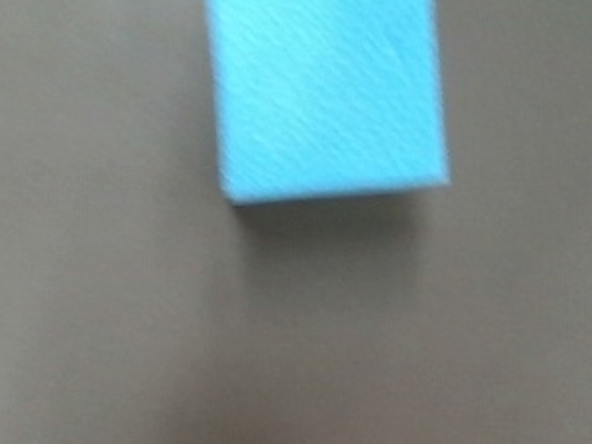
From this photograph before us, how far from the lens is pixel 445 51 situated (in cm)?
27.3

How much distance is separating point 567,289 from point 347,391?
0.087m

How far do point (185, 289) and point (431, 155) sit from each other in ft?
0.330

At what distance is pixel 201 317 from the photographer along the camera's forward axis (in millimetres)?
266

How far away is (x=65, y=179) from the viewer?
10.34 inches

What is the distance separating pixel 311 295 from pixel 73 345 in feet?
0.275

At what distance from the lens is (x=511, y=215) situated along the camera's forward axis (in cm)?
27.4

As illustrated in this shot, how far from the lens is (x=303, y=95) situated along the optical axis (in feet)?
0.683

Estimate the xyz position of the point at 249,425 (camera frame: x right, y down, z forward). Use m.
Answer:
(-0.017, 0.072, 0.267)

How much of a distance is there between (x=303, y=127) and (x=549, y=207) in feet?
0.366

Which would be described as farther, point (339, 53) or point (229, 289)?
point (229, 289)

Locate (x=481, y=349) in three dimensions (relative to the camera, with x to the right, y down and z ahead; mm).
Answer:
(66, 46, 273)

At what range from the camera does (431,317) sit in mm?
272

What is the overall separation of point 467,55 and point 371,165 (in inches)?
3.36

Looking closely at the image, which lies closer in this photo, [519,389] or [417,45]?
[417,45]

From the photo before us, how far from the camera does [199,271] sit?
0.266m

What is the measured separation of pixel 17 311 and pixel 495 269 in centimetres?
16.6

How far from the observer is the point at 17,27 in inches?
10.32

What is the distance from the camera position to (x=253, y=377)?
0.267 meters

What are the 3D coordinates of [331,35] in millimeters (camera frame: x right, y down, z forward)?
(9, -48, 209)

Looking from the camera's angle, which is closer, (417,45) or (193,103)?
(417,45)
